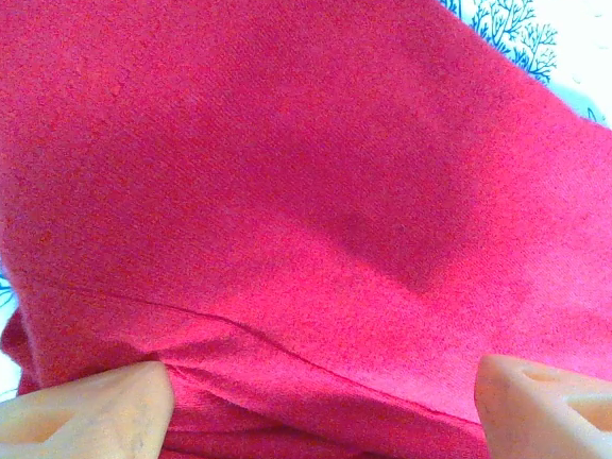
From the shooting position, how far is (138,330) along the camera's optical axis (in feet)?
0.284

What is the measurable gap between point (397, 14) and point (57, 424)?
10.9cm

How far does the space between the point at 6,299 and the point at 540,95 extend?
139mm

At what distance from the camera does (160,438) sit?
94mm

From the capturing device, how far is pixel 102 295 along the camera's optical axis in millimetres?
84

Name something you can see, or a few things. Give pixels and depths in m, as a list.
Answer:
- t-shirt (287,182): 0.095 m

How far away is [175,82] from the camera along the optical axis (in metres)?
0.083

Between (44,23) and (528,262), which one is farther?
(528,262)

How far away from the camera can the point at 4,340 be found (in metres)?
0.084

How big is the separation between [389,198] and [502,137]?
1.47 inches

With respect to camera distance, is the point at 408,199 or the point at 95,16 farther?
the point at 408,199

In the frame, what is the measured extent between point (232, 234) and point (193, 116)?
0.026 metres

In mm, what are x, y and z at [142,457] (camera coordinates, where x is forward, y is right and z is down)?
(83, -33, 46)

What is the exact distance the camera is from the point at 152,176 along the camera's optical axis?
84 millimetres

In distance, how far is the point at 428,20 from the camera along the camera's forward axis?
0.099 meters

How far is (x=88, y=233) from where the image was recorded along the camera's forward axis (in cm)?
8.2

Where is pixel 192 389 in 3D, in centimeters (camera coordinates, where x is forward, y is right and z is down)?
(9.5, -2.6, 3.7)
